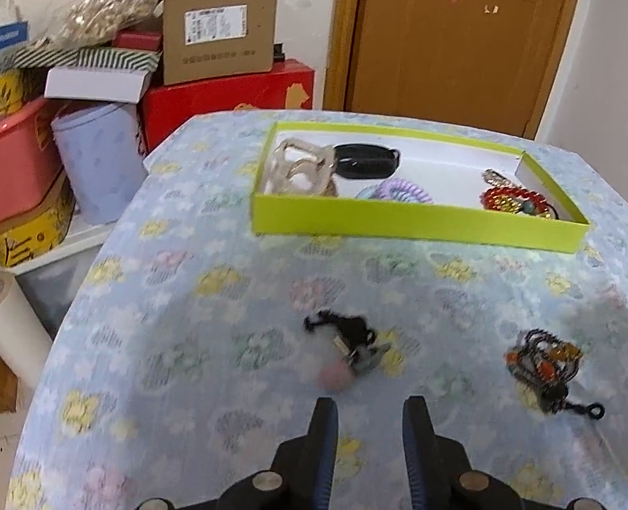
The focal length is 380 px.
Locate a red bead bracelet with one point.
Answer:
[516, 199]

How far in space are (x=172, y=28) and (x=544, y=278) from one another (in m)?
0.80

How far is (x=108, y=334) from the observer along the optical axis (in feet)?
0.66

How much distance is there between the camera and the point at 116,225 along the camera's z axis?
0.28 metres

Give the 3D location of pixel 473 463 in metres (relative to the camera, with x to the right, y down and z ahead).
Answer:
(0.073, 0.097, 0.146)

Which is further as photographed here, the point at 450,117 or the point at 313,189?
the point at 450,117

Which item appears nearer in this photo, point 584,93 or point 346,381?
point 346,381

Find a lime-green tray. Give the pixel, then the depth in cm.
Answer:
(417, 223), 26.8 cm

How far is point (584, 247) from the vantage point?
290 millimetres

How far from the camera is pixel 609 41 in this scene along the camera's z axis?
921mm

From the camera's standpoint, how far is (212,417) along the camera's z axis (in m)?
0.17

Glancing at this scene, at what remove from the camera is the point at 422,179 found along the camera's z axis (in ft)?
1.15

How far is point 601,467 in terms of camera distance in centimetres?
13.4

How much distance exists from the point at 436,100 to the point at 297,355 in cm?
114.3

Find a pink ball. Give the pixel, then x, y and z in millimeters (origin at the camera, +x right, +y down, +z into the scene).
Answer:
(335,374), at (10, 60, 182)

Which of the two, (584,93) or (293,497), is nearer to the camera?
(293,497)

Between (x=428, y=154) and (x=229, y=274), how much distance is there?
0.26 meters

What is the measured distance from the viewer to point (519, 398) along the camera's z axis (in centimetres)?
17.2

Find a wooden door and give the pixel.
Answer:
(454, 11)

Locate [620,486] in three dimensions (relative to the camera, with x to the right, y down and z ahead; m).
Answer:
(0.161, 0.119, 0.123)

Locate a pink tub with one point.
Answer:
(5, 165)

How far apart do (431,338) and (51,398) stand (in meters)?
0.22
